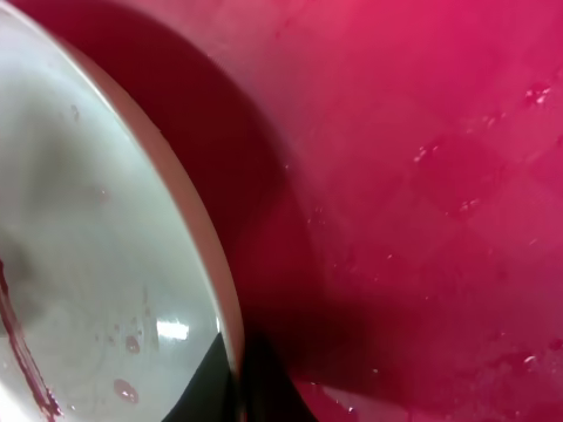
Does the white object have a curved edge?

Yes, the white object has a curved edge.

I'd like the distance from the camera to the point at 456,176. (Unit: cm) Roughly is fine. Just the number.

7

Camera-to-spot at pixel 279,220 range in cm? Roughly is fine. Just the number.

9

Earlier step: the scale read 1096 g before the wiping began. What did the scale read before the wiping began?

The scale read 1096 g before the wiping began.

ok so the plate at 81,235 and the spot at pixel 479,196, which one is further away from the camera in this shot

plate at 81,235

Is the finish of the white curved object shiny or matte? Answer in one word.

Shiny

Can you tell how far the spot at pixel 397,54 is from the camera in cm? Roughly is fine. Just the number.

7

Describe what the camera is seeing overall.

A white, round-edged dish or similar object fills the left side of the view, with reddish drops and a dark red streak on it. The rest of the view is a bright pinkish-red surface with wet-looking spots and a shadow beside the rim. A dark shape, probably the tip of the gripper, shows at the bottom edge.

